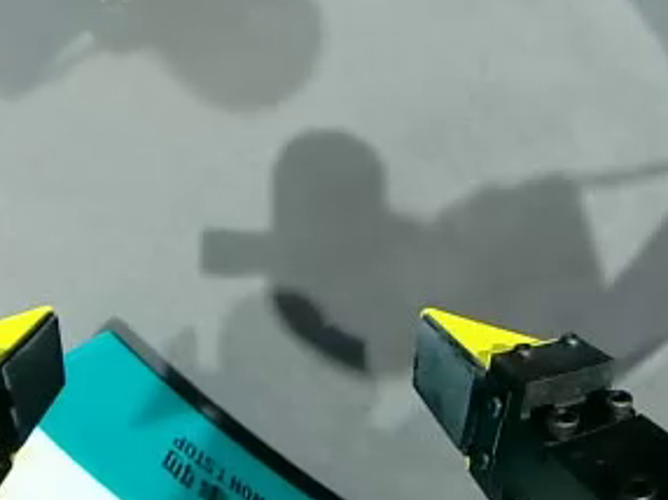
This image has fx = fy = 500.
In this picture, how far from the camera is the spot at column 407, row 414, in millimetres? That's 332mm.
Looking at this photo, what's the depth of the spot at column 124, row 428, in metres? 0.233m.
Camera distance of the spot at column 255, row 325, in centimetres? About 32.0cm from the camera.
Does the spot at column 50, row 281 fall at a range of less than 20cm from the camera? no
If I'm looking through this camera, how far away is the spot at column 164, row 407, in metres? It's 0.285m away.
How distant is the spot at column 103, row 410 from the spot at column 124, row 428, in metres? ~0.015m
